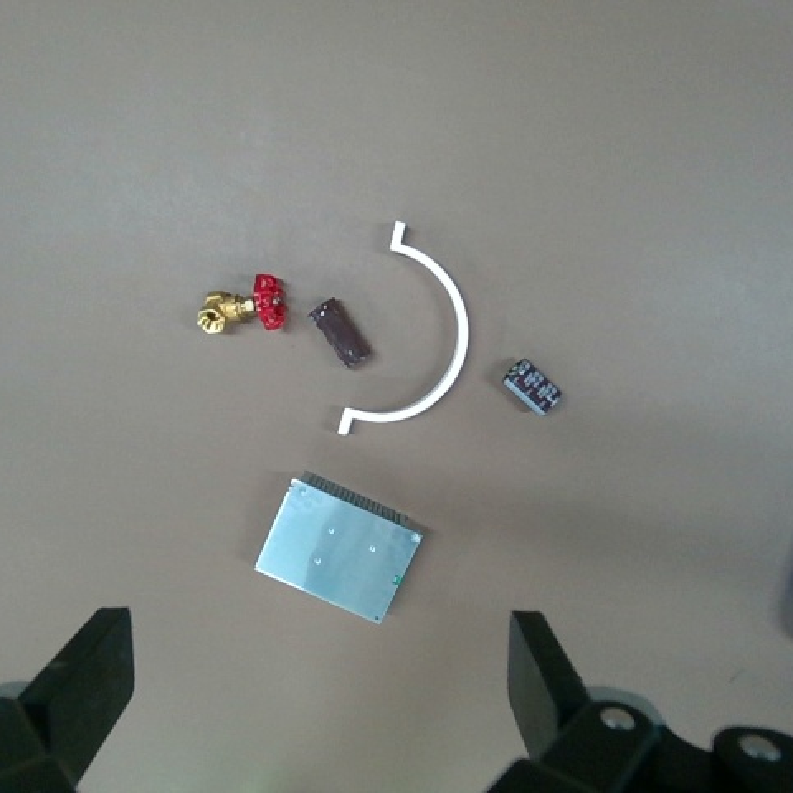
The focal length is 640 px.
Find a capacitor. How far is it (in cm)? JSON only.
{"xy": [341, 331], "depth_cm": 57.7}
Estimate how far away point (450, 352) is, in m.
0.596
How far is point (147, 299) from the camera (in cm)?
60.8
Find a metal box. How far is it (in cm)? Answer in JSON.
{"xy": [341, 547], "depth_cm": 59.4}
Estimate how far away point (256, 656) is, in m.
0.659
